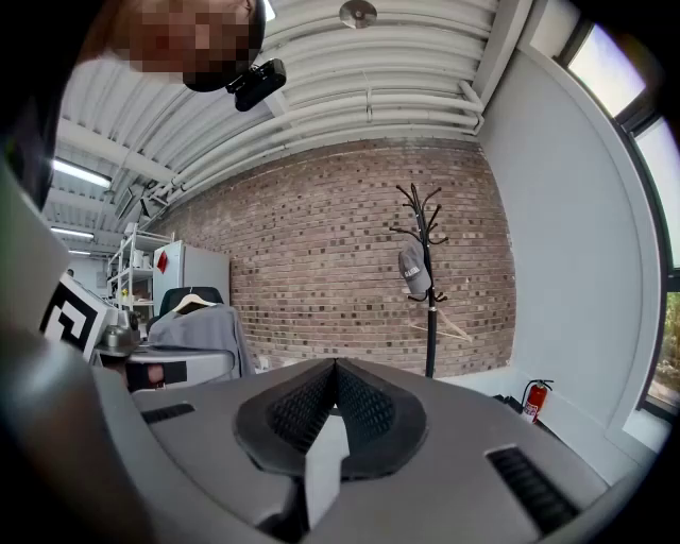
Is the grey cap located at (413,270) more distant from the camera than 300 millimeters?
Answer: Yes
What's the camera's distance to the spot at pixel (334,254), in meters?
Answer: I'd say 1.323 meters.
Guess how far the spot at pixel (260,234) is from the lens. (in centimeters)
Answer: It's roughly 147.6 centimeters from the lens.
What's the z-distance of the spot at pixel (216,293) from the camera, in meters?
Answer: Approximately 0.845 meters.
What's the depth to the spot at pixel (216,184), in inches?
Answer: About 66.6 inches from the camera.
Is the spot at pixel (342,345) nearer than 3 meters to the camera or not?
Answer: Yes
